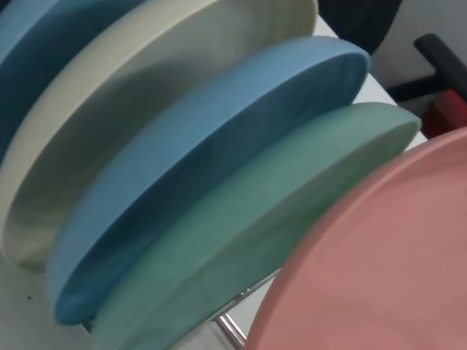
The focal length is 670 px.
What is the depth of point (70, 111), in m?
0.258
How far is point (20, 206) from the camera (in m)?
0.337
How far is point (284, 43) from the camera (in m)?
0.273
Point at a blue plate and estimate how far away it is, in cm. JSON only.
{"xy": [216, 129], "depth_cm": 24.8}
